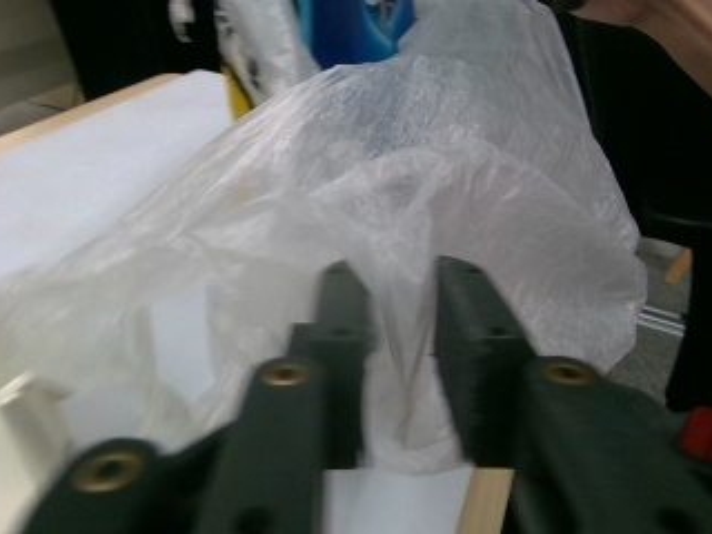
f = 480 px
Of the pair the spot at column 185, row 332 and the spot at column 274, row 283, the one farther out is the spot at column 185, row 332.
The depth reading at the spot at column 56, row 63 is 1.59 m.
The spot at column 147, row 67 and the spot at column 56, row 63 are 0.49 m apart.
